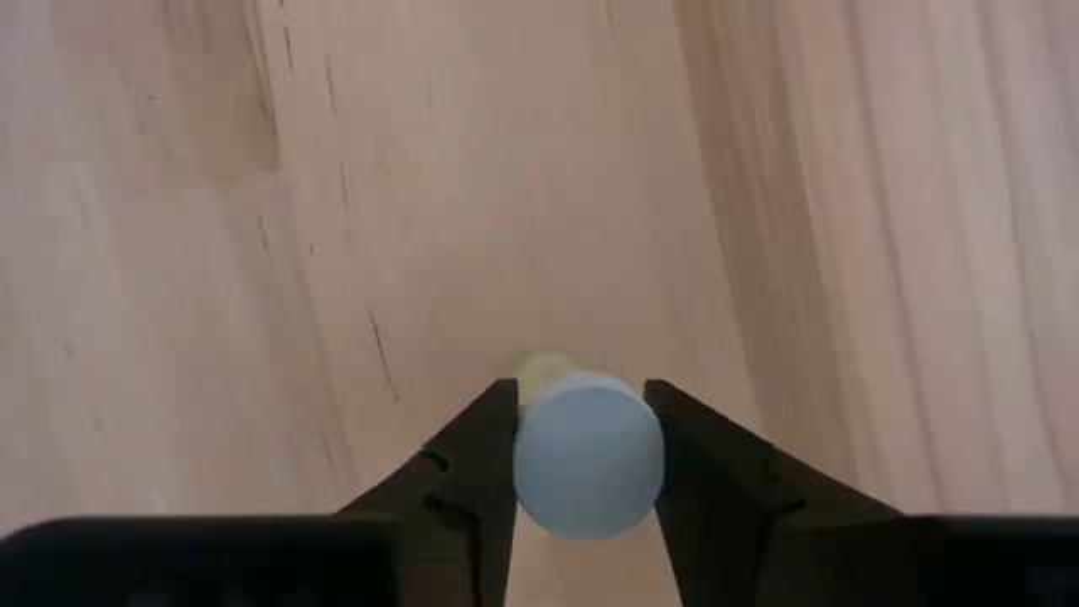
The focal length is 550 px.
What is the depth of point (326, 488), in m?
0.147
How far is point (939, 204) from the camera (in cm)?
15.9
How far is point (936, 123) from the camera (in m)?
0.158
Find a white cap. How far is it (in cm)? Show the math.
Location: (587, 454)
Endpoints: (585, 540), (593, 372)
Size in pixels = √((593 − 585)² + (540 − 372)²) = 168 px
True size ≈ 2.6 cm
Depth = focal length × true size ÷ size in pixels = 550 × 2.6 ÷ 168 = 8.5 cm
